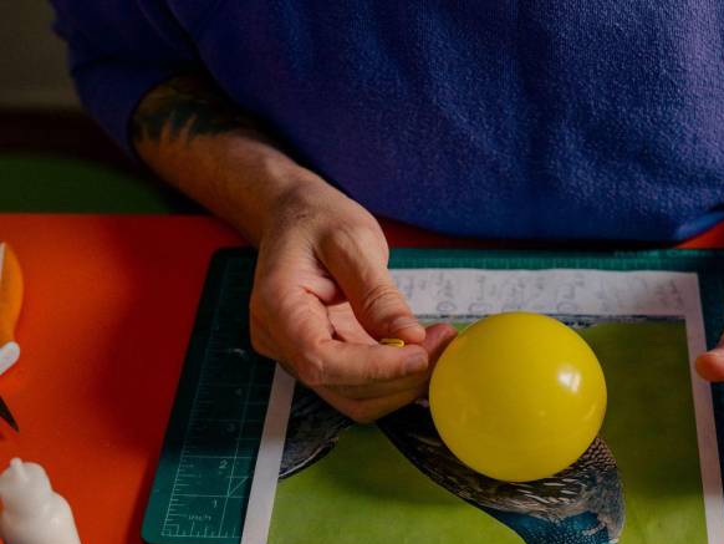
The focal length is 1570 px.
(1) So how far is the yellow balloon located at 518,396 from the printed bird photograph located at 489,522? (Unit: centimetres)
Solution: 6 centimetres.
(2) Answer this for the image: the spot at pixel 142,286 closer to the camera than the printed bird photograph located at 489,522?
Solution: No.
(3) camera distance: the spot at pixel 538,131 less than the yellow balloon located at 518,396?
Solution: No.
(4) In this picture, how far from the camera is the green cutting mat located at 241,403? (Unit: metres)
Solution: 0.79 metres.
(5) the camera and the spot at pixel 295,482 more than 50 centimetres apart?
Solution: Yes.
